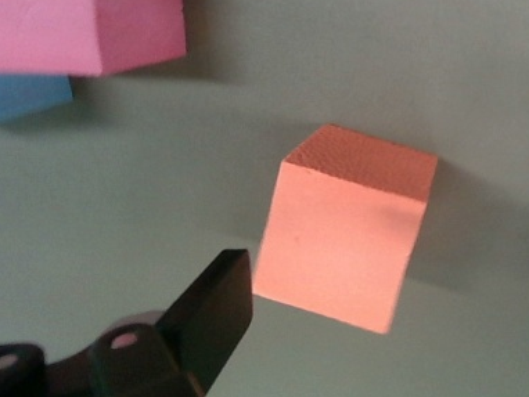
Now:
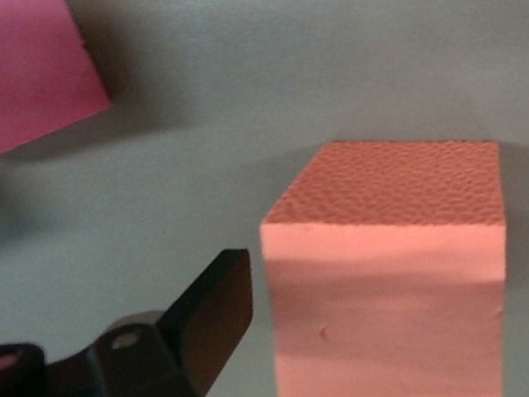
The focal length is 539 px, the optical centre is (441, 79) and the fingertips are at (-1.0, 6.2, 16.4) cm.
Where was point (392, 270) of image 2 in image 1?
[351, 212]
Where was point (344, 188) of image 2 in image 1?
[334, 155]
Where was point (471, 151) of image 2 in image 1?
[419, 157]
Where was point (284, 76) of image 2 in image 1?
[311, 71]
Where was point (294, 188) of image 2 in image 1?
[303, 146]
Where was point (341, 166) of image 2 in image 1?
[334, 141]
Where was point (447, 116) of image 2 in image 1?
[411, 130]
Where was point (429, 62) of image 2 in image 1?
[410, 92]
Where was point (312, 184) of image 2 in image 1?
[314, 147]
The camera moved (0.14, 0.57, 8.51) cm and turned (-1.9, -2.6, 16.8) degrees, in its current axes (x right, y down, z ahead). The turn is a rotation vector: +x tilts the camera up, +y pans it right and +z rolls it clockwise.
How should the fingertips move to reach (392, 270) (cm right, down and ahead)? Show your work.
Match in image 1: (351, 212)
Lens distortion: small
Corrected for the turn = (351, 212) rotated by (1.9, 2.6, -16.8) degrees = (415, 209)
Disparity in y = 209 - 270 = -61 px
Pixels from centre = 209 - 79 = 130 px
Depth = (focal length * move down - pixels from centre * move ahead) / disparity = (539 * 0.57 - 130 * 8.51) / (-61) = (307.23 - 1106.3) / (-61) = -799.07 / (-61) = 13.1 cm
Right of the camera = (x - centre x) * depth / focal length = (392 - 441) * 13.1 / 539 = -1.2 cm
Down from the camera = (y - centre y) * depth / focal length = (270 - 79) * 13.1 / 539 = 4.6 cm
Offset = (right, down, depth) - fingertips = (-1.2, 4.6, 13.1) - (-1.0, 6.2, 16.4) = (-0.2, -1.6, -3.3) cm
If I closed now, would that point be between the fingertips? maybe
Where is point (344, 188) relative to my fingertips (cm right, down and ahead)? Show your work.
Match in image 1: (334, 155)
Lens distortion: small
Corrected for the turn = (334, 155) rotated by (1.9, 2.6, -16.8) degrees = (383, 160)
Disparity in x = 383 - 344 = 39 px
Pixels from centre = 383 - 441 = -58 px
Depth = (focal length * move right - pixels from centre * move ahead) / disparity = (539 * 0.14 - (-58) * 8.51) / 39 = (75.46 - (-493.58)) / 39 = 569.04 / 39 = 14.6 cm
Right of the camera = (x - centre x) * depth / focal length = (344 - 441) * 14.6 / 539 = -2.6 cm
Down from the camera = (y - centre y) * depth / focal length = (188 - 79) * 14.6 / 539 = 3.0 cm
Offset = (right, down, depth) - fingertips = (-2.6, 3.0, 14.6) - (-1.0, 6.2, 16.4) = (-1.6, -3.2, -1.8) cm
If I closed now, would that point be between the fingertips? no
